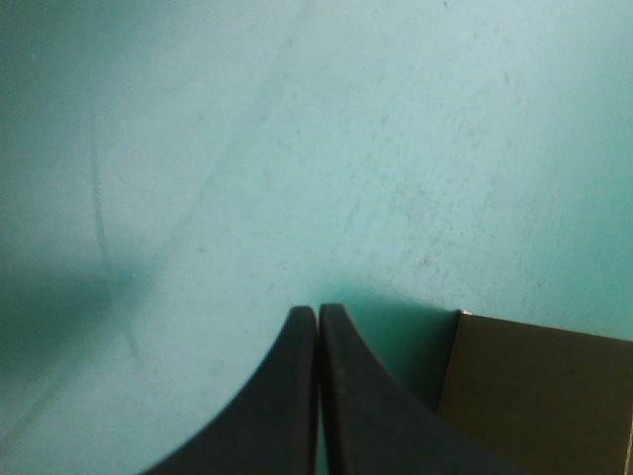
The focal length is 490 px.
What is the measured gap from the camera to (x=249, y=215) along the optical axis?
8.11 inches

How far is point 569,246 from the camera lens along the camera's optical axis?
36.0 centimetres

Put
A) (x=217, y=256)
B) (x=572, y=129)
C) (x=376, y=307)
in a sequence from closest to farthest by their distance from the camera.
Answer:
(x=217, y=256), (x=376, y=307), (x=572, y=129)

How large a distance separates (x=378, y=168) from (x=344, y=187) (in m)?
0.025

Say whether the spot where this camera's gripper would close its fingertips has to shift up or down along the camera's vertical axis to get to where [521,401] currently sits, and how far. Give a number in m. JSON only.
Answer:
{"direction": "down", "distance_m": 0.053}

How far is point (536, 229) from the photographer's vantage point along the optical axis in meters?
0.335

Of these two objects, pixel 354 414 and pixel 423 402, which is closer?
pixel 354 414

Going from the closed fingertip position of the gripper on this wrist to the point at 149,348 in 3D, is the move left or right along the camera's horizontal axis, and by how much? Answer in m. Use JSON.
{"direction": "left", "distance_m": 0.061}

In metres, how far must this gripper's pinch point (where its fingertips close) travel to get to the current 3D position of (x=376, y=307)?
0.132

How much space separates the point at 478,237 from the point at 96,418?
224 mm

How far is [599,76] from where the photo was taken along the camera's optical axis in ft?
1.289

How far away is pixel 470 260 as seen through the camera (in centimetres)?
29.3

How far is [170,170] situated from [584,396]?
0.195 meters

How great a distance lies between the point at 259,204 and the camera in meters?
0.209

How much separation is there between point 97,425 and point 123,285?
0.048 m

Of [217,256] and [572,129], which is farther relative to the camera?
[572,129]

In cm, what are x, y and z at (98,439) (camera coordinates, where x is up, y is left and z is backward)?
(-7.8, 7.4, -17.0)

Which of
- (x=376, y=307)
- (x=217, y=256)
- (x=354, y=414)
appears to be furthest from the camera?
(x=376, y=307)

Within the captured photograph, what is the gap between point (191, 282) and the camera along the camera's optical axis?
190mm

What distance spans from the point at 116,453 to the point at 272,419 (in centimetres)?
13.2

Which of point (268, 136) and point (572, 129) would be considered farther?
point (572, 129)

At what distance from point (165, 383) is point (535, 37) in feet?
1.042

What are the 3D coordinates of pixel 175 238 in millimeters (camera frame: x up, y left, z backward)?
(-10, 52, -187)

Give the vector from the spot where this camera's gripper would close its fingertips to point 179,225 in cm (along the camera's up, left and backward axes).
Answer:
(2.7, 5.3, -6.8)

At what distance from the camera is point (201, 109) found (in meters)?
0.194

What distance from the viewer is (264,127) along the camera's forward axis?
8.31 inches

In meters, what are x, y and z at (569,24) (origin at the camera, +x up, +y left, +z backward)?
(0.140, -0.190, -0.365)
